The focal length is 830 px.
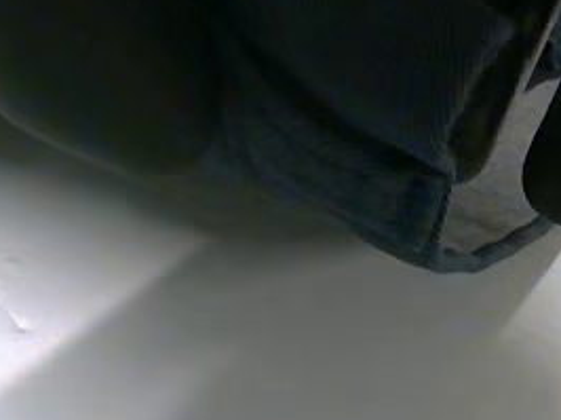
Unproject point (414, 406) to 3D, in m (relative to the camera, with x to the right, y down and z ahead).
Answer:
(0.025, 0.037, 0.157)

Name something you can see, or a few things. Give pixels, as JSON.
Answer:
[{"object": "waistband", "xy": [330, 20]}]

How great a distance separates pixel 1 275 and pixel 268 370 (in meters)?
0.053

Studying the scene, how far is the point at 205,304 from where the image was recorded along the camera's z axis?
16.4cm

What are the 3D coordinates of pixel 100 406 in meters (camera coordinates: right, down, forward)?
(-0.030, 0.033, 0.141)

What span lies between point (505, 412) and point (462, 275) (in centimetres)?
4.1

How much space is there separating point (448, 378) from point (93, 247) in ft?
0.248

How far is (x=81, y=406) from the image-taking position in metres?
0.141

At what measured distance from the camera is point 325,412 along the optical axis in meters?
0.151

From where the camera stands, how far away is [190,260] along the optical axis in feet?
0.568

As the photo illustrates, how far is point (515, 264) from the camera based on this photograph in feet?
0.664

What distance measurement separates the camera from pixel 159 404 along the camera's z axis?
14.4 centimetres

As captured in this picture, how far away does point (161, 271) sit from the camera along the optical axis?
168 mm

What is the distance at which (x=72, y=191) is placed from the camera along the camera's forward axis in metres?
0.184
